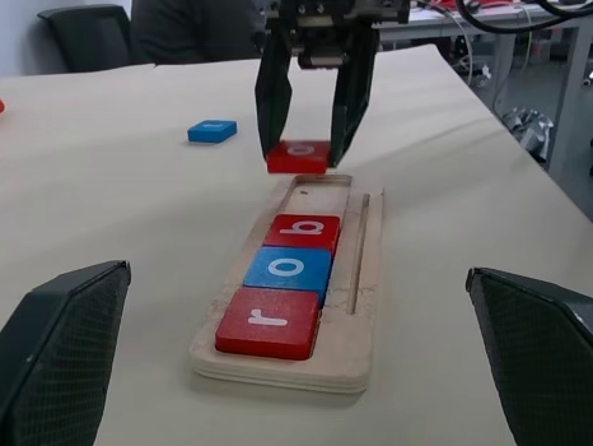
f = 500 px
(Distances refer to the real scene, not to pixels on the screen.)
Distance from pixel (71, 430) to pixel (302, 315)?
Approximately 9.8 cm.

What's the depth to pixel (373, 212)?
About 23.6 cm.

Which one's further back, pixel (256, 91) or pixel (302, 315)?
I think pixel (256, 91).

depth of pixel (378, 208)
Its depth is about 23.8 cm.

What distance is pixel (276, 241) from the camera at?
Depth: 20.7 cm.

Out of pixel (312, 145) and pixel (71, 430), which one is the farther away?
The farther one is pixel (312, 145).

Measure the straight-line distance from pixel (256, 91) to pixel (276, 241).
Looks like 9.9 cm.

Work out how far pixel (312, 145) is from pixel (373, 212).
That's roughly 5.2 cm.

